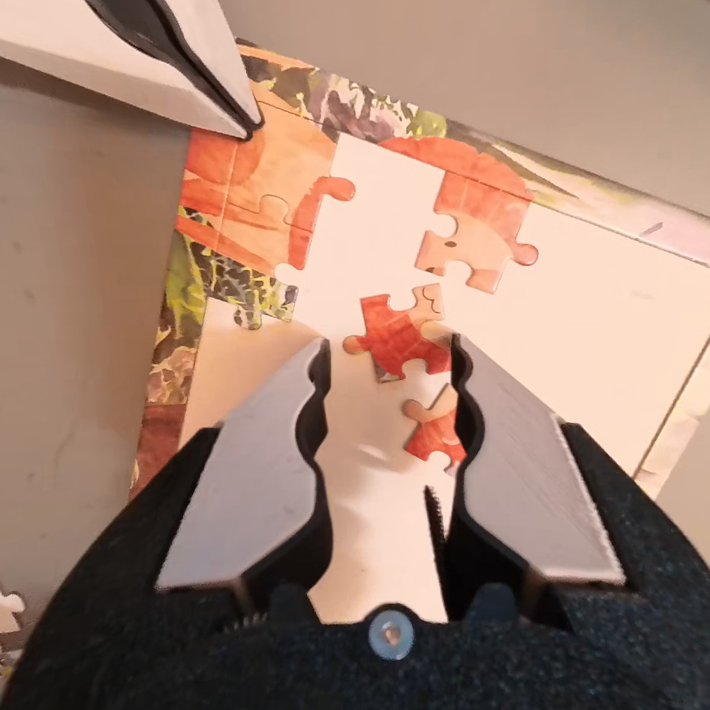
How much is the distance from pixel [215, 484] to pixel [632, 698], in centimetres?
It's about 7.2 cm.

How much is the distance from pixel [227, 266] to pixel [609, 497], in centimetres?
It's about 14.1 cm.

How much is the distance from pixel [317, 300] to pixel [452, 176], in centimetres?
It's about 6.5 cm.

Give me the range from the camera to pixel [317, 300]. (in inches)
It's about 6.1 in away.

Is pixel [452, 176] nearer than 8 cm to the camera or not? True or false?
False

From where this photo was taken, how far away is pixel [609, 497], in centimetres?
It's about 6.9 cm away.

